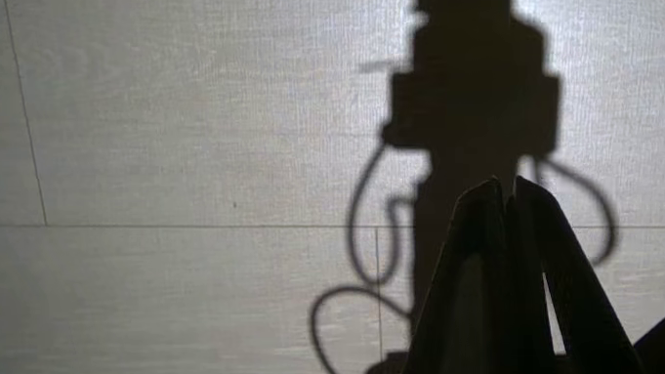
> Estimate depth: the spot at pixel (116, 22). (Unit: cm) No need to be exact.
About 54 cm.
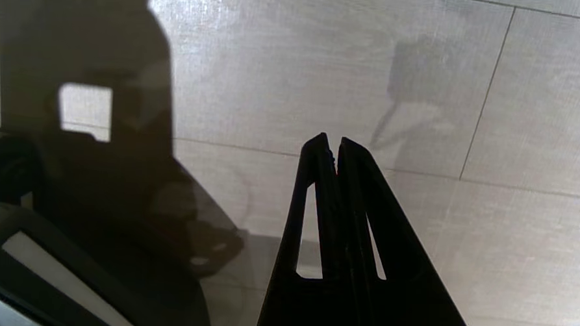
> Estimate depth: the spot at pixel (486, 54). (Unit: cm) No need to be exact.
About 42 cm.
